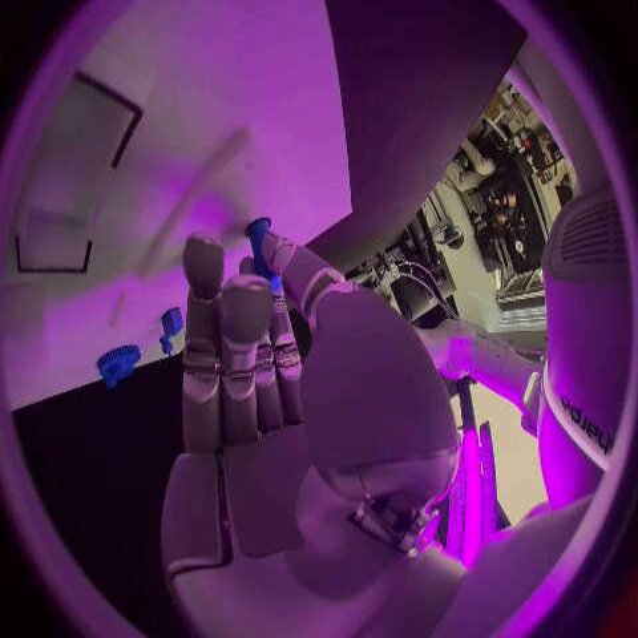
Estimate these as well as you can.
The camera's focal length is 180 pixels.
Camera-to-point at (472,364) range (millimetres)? The range from the camera to the point at (472,364) is 357 millimetres.
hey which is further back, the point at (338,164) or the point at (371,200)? Of the point at (338,164) and the point at (371,200), the more remote from the camera is the point at (371,200).
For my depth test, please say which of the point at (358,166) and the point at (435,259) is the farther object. Depth comparison of the point at (358,166) and the point at (435,259): the farther is the point at (435,259).
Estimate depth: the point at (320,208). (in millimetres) In camera coordinates, the point at (320,208) has a depth of 170 millimetres.
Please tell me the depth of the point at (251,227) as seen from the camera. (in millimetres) The point at (251,227) appears at a camera distance of 121 millimetres.
